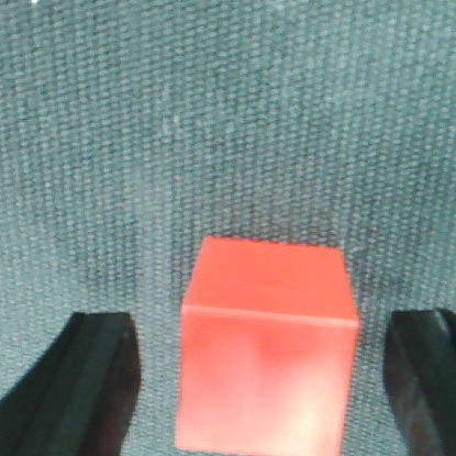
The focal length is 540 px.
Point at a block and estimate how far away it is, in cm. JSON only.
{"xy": [268, 346], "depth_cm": 10.2}
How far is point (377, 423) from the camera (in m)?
0.145
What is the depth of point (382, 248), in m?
0.128
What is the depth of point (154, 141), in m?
0.120
